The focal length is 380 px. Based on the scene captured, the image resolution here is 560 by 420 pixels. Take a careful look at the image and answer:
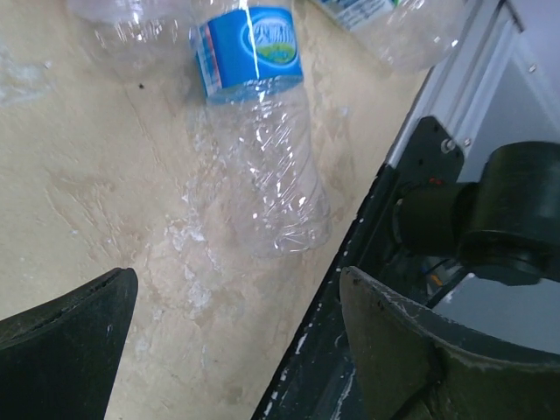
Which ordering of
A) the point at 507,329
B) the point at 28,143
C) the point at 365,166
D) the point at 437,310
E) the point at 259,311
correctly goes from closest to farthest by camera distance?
the point at 28,143, the point at 259,311, the point at 365,166, the point at 437,310, the point at 507,329

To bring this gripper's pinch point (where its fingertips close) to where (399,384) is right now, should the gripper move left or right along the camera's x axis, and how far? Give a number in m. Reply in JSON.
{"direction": "right", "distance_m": 0.045}

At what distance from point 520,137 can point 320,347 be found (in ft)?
1.193

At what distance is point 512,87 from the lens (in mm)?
459

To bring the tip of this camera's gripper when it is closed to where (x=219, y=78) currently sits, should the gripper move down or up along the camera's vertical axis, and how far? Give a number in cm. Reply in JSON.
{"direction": "up", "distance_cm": 10.1}

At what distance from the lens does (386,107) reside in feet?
1.151

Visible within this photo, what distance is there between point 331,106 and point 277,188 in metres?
0.110

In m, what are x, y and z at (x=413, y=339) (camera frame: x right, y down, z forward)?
(0.029, 0.028, 0.083)

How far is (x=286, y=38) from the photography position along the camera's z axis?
0.714ft

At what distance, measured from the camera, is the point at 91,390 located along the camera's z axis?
0.336 feet

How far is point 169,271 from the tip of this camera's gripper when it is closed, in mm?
109

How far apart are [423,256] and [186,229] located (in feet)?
0.748

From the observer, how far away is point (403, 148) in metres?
0.358

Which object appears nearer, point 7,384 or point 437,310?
point 7,384

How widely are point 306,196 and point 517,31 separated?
0.400 metres

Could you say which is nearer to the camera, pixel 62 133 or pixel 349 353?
pixel 62 133

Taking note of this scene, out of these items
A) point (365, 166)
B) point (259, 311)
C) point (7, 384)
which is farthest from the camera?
point (365, 166)

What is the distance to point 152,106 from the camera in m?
0.233

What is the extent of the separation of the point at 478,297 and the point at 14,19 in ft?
1.549

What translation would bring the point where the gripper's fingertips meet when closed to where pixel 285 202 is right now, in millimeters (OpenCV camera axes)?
(20, -30, 81)

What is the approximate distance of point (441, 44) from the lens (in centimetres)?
29.9

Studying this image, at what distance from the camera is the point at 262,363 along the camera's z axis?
28.0 centimetres

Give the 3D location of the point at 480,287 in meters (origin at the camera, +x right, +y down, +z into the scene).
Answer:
(0.221, 0.086, 0.428)

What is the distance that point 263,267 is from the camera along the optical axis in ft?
0.921

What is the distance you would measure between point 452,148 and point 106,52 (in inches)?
12.64

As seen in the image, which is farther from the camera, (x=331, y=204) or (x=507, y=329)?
(x=507, y=329)

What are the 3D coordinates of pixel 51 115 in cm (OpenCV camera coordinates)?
(-12.8, -5.3, 20.2)
